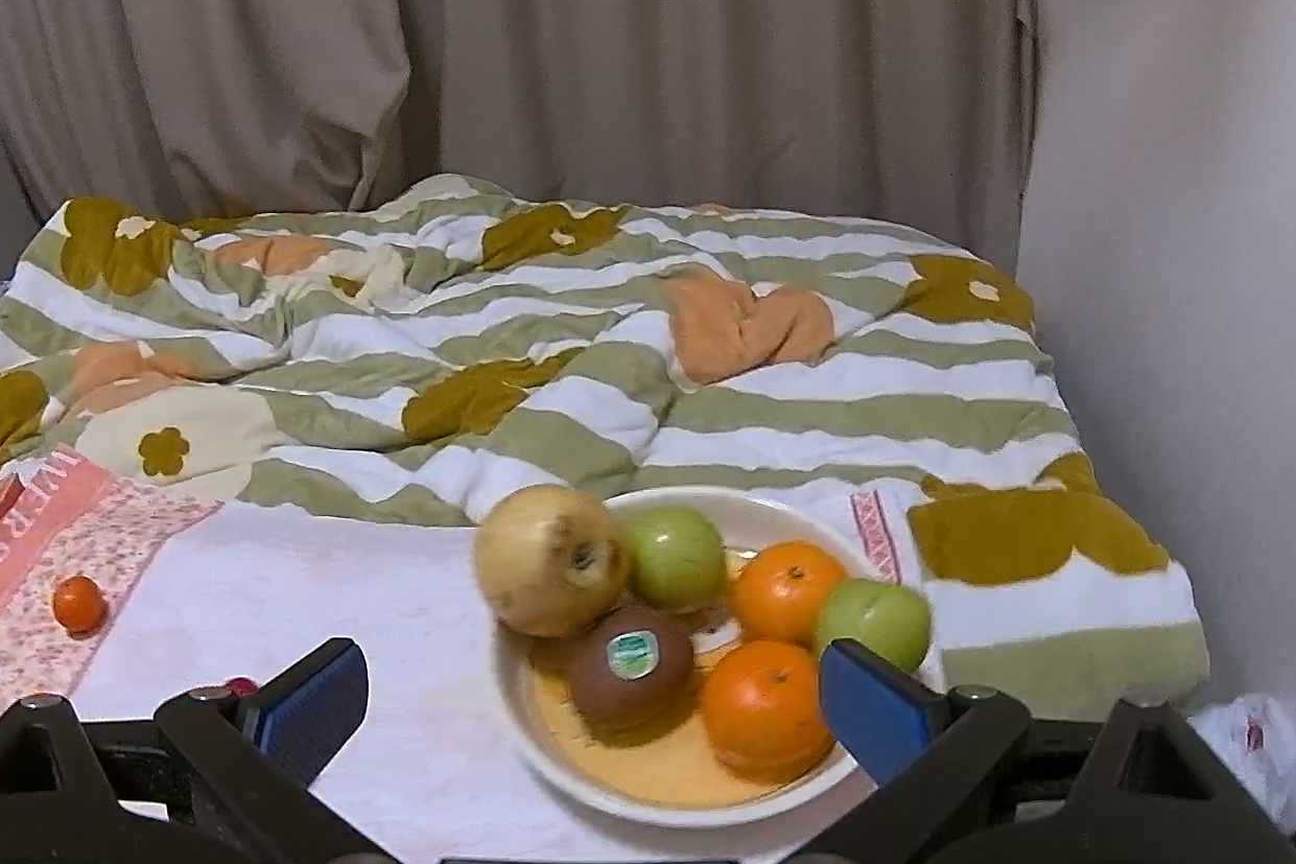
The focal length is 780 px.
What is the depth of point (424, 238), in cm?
119.7
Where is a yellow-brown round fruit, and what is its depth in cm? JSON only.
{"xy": [550, 563], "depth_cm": 33.3}
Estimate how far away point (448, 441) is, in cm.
83.0
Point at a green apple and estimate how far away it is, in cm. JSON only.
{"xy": [887, 615], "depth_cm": 29.8}
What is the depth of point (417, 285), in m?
1.133
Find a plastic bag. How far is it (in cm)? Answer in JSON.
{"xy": [1229, 728], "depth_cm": 53.1}
